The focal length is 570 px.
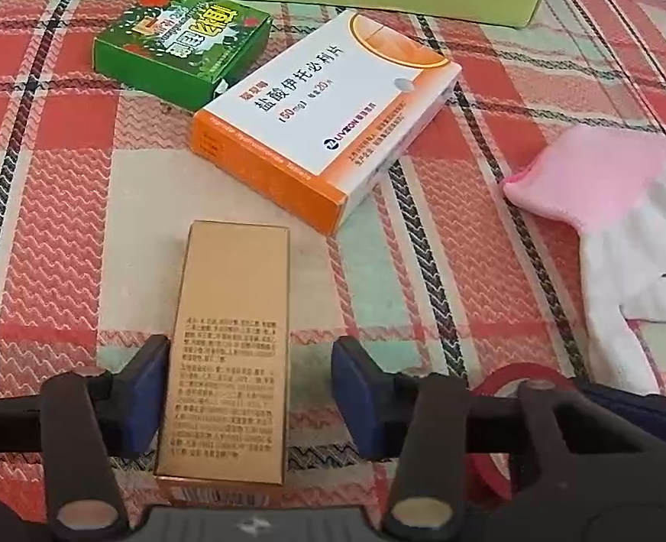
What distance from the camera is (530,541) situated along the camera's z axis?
58 millimetres

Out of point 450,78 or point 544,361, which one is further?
point 450,78

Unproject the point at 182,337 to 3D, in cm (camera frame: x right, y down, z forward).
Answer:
(-3.7, 1.7, 13.9)

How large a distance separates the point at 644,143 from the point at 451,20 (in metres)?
0.153

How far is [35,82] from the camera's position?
0.216 metres

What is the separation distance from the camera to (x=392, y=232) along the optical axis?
0.210 m

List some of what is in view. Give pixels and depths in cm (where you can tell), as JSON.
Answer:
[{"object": "orange-white medicine box", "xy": [331, 115], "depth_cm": 21.2}, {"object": "gold carton", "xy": [236, 303], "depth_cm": 14.7}, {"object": "red tape roll", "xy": [496, 383]}, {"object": "small green carton", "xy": [183, 36], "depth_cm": 22.4}, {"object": "pink-white glove", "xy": [636, 213], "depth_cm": 20.3}]

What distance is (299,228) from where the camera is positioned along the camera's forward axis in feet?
0.661

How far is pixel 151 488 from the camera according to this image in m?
0.135

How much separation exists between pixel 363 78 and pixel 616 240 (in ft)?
0.401

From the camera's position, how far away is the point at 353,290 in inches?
7.53

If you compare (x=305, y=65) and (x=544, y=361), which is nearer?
(x=544, y=361)

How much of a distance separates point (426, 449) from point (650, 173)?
18.6 centimetres

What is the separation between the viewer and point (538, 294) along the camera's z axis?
0.684ft

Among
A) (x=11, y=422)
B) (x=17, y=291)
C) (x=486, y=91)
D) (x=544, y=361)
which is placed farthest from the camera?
(x=486, y=91)

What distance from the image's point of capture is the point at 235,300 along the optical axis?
0.148 metres

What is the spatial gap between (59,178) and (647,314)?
0.243 meters

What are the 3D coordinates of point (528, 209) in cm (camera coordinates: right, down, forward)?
(7.9, -2.3, 21.8)
